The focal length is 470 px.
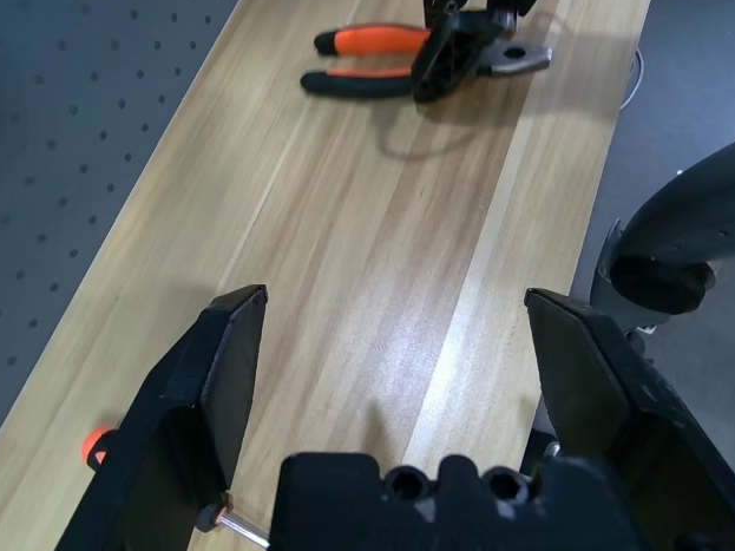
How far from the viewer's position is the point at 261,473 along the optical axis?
23.8 centimetres

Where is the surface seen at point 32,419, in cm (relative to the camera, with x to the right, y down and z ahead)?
(-20.2, 8.7, 27.5)

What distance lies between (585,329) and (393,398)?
15.4cm

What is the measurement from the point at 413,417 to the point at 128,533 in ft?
0.59

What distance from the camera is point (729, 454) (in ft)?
2.26

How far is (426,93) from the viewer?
28.7cm

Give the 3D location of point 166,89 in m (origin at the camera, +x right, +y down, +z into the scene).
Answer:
(-0.141, -0.131, 0.323)

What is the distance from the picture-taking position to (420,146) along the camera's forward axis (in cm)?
28.5

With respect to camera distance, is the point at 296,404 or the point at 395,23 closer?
the point at 296,404

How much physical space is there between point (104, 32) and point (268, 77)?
4.03 inches

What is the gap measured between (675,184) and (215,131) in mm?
387

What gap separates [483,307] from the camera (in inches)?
9.58

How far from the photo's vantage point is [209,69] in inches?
13.49

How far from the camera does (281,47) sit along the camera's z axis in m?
0.34

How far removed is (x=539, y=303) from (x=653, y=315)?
18.74 inches

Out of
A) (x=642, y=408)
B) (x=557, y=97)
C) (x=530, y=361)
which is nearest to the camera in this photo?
(x=642, y=408)

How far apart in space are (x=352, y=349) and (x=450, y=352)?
52mm

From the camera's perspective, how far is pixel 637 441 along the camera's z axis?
0.257ft

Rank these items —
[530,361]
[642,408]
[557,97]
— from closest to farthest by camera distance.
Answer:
[642,408] → [530,361] → [557,97]

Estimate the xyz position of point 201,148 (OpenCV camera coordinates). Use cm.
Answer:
(-11.5, -8.8, 31.9)

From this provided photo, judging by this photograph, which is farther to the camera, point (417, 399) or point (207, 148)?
point (207, 148)

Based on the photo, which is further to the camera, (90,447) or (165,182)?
(165,182)

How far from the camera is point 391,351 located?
246 mm
